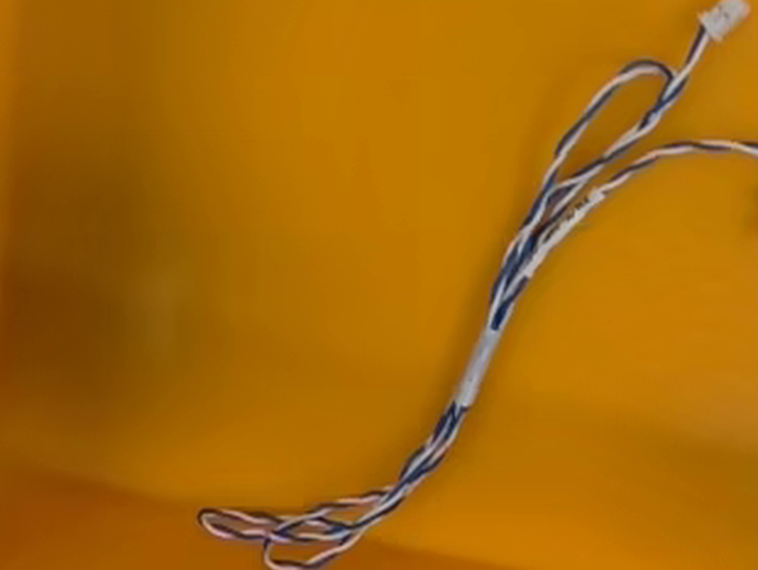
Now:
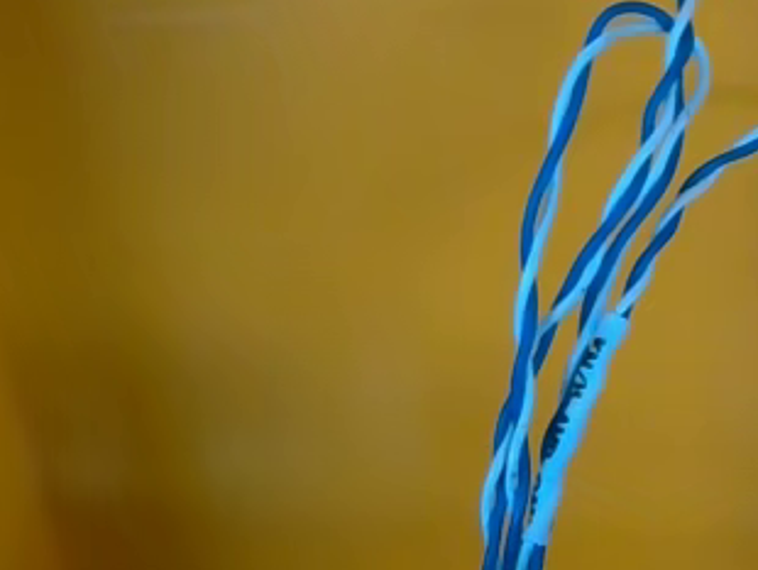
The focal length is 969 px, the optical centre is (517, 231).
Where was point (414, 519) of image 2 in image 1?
[299, 359]
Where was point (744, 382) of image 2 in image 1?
[559, 304]
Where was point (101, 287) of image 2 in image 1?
[112, 130]
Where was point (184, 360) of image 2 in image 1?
[159, 200]
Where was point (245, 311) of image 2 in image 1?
[221, 174]
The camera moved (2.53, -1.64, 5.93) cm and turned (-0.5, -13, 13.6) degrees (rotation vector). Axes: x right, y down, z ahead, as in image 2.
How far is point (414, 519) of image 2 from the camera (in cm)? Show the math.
Match in image 1: (299, 359)
Lens distortion: small
With the camera's turn undone = (299, 359) rotated by (0.5, 13, -13.6) degrees = (555, 369)
Shift in y = 369 - 519 = -150 px
Pixels from centre = 369 - 231 = 138 px
Depth = (focal length * move down - pixels from centre * move ahead) / shift = (969 * (-1.64) - 138 * 5.93) / (-150) = (-1589.16 - 818.34) / (-150) = -2407.5 / (-150) = 16.1 cm
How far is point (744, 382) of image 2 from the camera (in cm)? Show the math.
Match in image 1: (559, 304)
Lens distortion: small
With the camera's turn undone = (559, 304) rotated by (0.5, 13, -13.6) degrees = (799, 259)
Shift in y = 259 - 382 = -123 px
Pixels from centre = 259 - 231 = 28 px
Depth = (focal length * move down - pixels from centre * move ahead) / shift = (969 * (-1.64) - 28 * 5.93) / (-123) = (-1589.16 - 166.04) / (-123) = -1755.2 / (-123) = 14.3 cm
